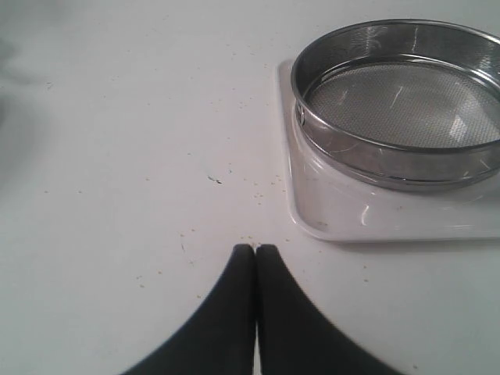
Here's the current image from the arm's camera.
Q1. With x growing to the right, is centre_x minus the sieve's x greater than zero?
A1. No

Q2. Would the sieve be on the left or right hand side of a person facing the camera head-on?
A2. Left

